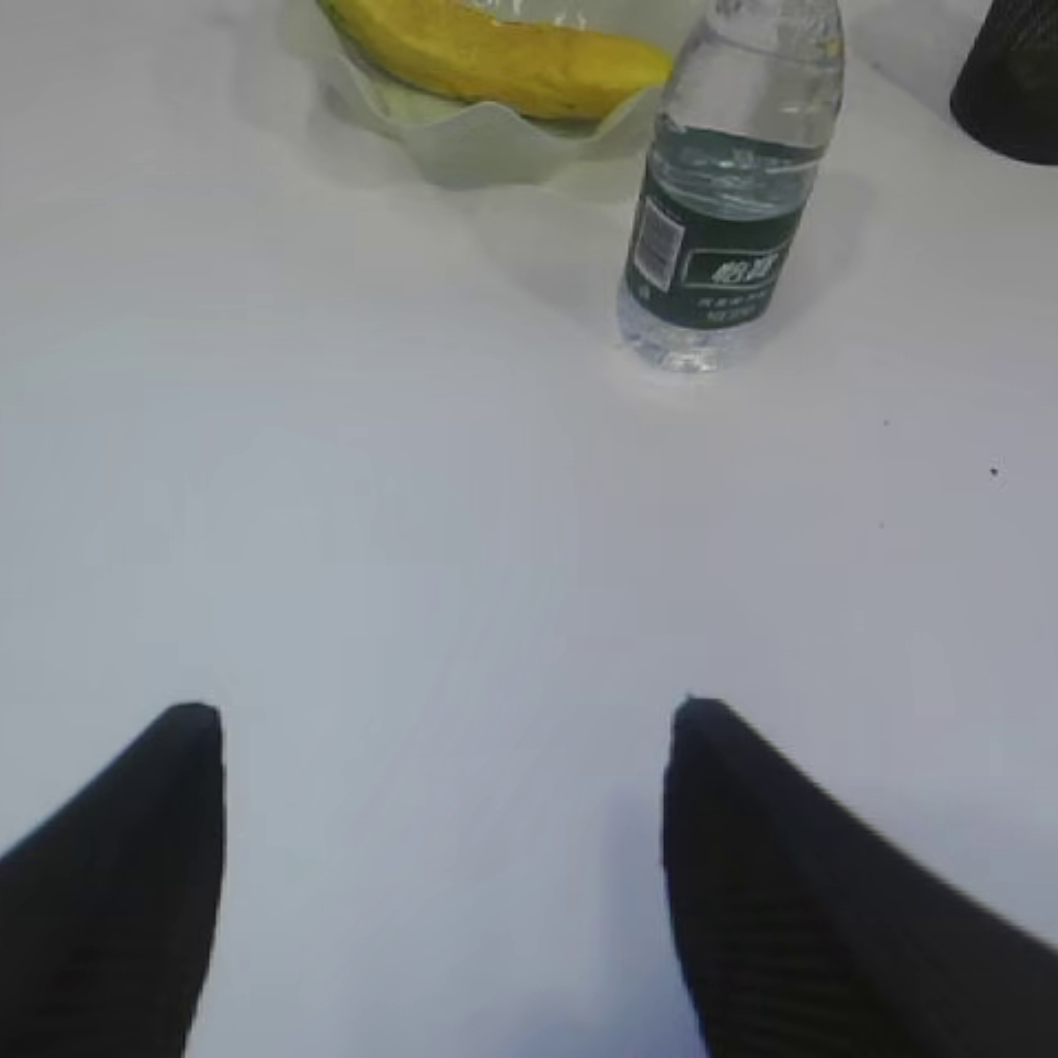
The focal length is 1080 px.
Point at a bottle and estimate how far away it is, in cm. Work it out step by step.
Position in the image: (726, 188)
Edge pixels: (649, 151), (808, 204)
Apparent size = sqrt((808 - 649)^2 + (204 - 151)^2) = 168 px
True size ≈ 5.9 cm
Distance = focal length * true size / apparent size = 1080 * 5.9 / 168 = 37.9 cm
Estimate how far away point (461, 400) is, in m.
0.44
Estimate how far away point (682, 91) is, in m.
0.37
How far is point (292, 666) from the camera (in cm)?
37.2
